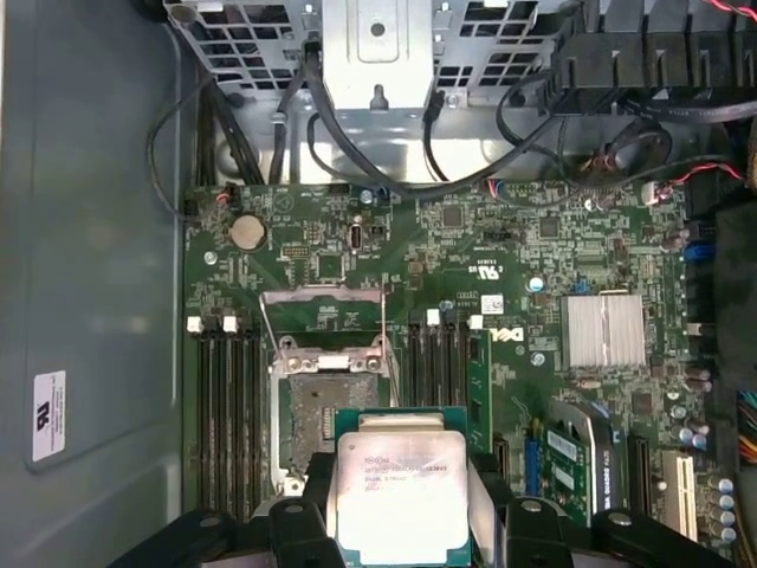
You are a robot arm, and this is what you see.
Question: From the gripper camera's point of view, where exactly is the silver heatsink? Please answer with x, y, z in centimeters using the axes x right, y down, z forward.
Answer: (13.1, 2.5, 26.8)

